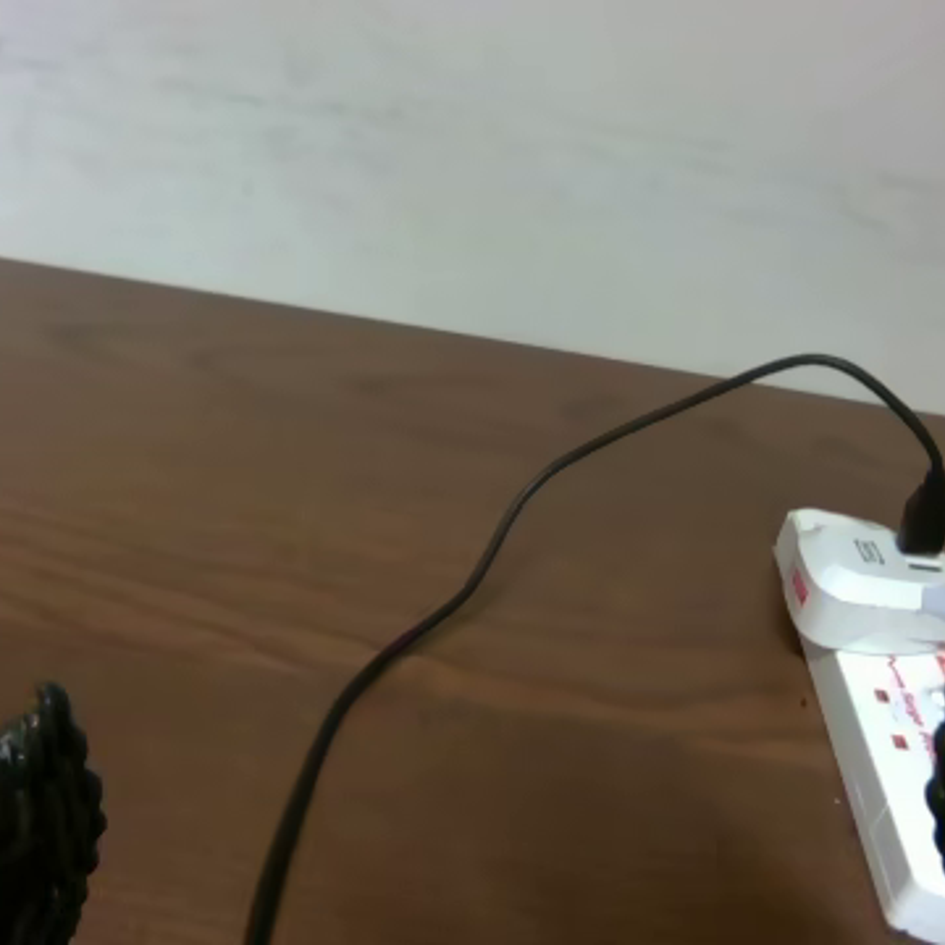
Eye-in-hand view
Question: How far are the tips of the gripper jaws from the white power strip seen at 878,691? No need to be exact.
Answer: 27 cm

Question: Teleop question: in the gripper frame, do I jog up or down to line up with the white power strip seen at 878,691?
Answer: down

